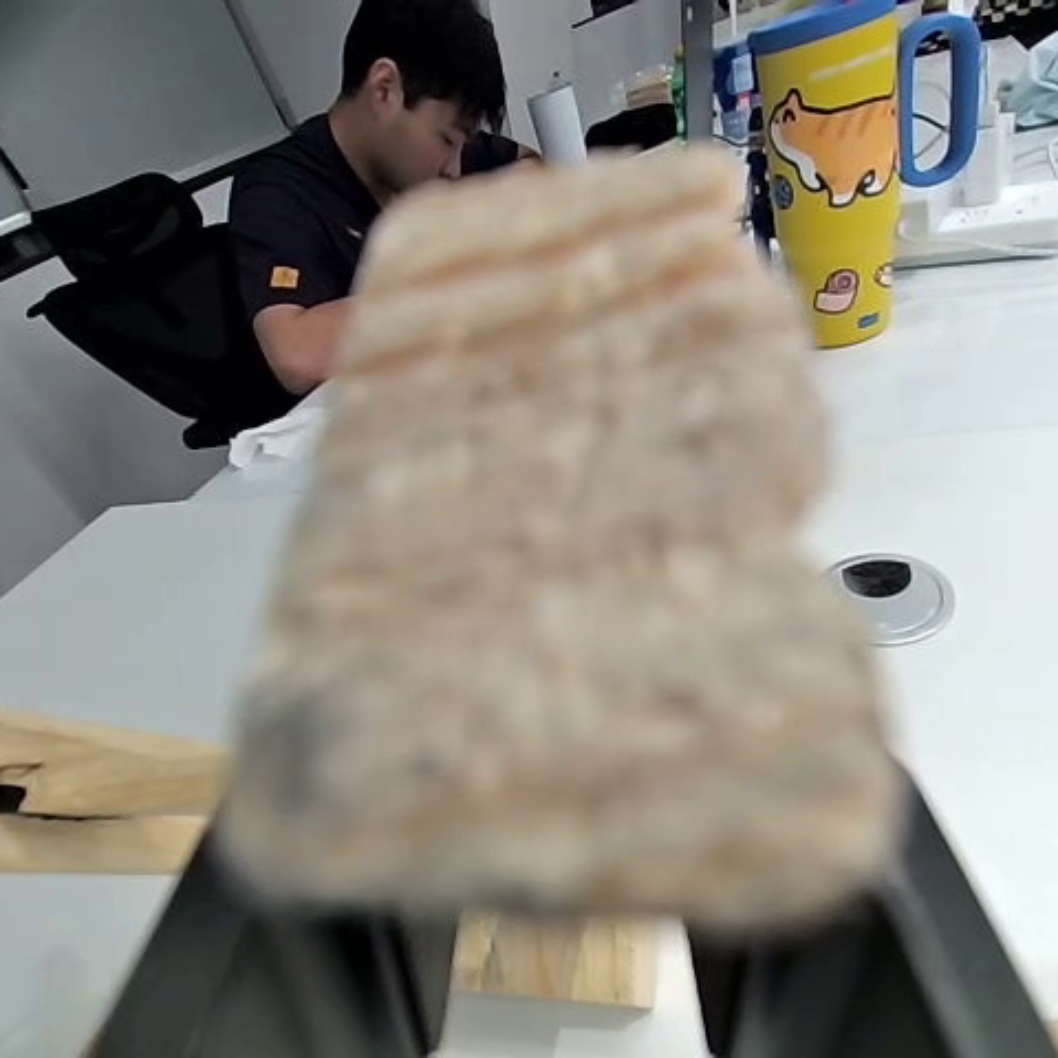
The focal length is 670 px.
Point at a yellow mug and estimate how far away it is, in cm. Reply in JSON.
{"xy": [834, 60], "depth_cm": 38.6}
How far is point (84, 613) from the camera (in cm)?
54.9
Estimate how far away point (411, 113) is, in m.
0.917
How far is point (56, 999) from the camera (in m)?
0.281
